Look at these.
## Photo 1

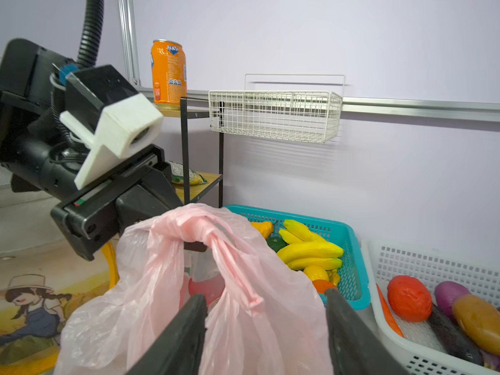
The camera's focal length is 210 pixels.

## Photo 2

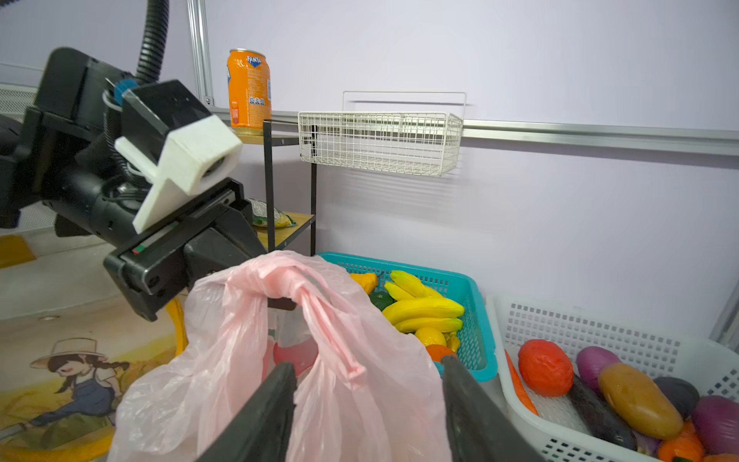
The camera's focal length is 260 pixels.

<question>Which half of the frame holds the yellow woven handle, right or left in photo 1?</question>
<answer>left</answer>
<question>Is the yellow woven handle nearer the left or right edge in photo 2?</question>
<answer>left</answer>
